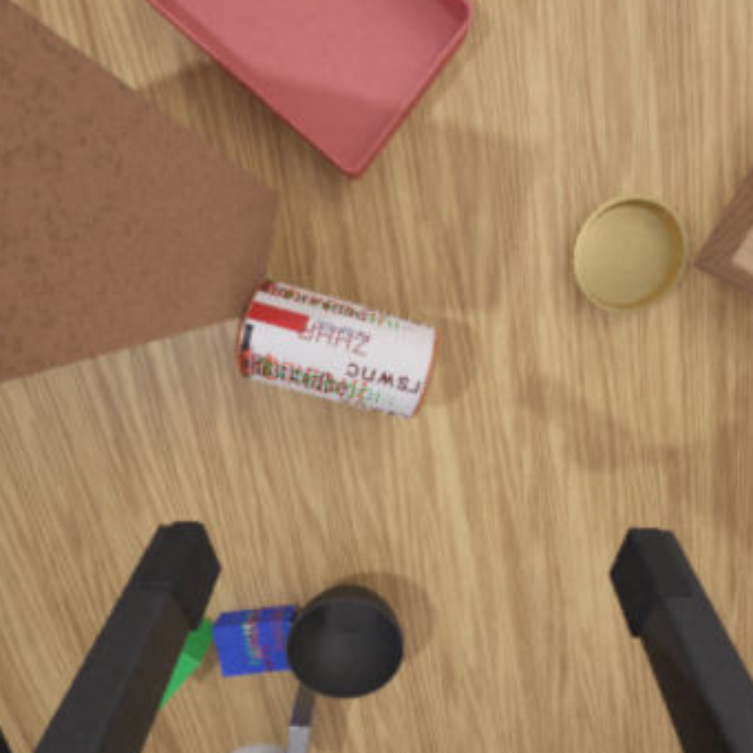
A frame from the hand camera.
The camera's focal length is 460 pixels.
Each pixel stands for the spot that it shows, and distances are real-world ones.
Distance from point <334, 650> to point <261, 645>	60 mm
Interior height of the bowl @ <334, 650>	43 mm
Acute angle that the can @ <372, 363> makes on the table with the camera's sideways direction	15°
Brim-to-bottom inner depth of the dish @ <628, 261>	10 mm
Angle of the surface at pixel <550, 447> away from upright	90°
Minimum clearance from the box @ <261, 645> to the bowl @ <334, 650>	8 mm
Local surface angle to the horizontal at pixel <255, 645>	0°
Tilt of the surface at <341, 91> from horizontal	0°
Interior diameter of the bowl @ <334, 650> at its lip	88 mm
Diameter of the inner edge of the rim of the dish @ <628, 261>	76 mm
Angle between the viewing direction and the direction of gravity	13°
